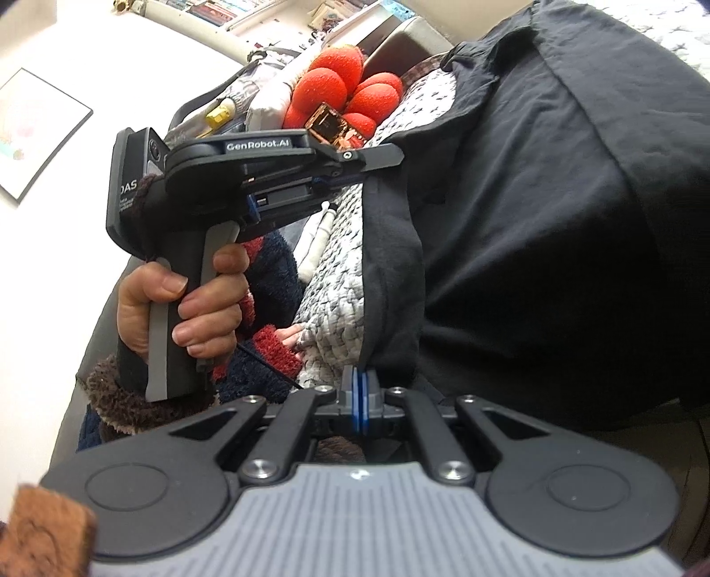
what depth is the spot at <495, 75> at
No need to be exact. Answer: 28 centimeters
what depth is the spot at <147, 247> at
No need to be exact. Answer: 16 centimeters
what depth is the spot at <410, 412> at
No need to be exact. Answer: 8 centimeters
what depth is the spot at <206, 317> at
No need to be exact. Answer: 17 centimeters
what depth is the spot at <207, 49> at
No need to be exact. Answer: 117 centimeters
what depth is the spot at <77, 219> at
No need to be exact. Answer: 78 centimeters
